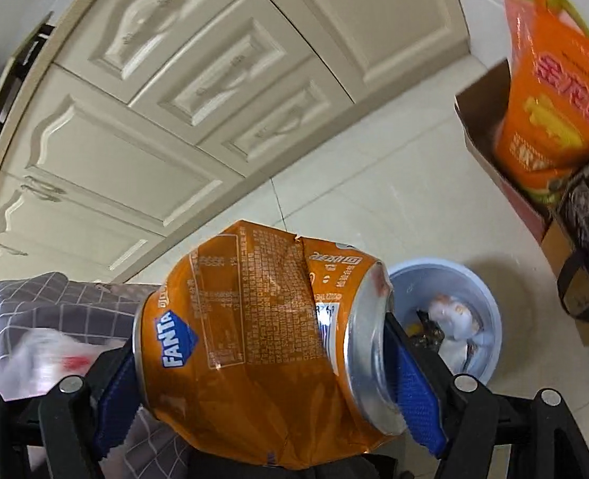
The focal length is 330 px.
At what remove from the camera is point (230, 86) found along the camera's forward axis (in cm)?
70.4

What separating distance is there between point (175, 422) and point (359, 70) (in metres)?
0.86

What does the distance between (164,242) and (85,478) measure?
1244mm

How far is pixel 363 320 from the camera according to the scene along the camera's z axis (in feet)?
0.32

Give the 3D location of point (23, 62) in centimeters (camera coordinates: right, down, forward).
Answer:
(-81.2, -54.2, 62.8)

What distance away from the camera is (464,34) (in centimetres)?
69.4

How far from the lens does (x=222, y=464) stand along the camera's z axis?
27.9cm

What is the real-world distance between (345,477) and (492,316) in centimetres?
30.2

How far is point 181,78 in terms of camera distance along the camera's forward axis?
0.64 meters

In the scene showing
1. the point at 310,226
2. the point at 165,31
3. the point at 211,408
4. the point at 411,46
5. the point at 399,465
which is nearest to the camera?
the point at 211,408

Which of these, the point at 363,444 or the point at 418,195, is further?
the point at 418,195

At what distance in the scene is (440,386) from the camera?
0.248 ft

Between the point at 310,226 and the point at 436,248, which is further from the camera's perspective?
the point at 310,226

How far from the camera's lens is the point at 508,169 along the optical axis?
571mm

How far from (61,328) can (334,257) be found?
0.33m

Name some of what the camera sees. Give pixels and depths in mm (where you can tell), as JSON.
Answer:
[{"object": "light blue trash bin", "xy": [488, 309]}, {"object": "dented orange Fanta can", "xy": [262, 357], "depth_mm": 91}]

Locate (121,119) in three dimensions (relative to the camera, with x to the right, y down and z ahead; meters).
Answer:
(-0.414, -0.292, 0.679)

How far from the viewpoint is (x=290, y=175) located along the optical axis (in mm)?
1022
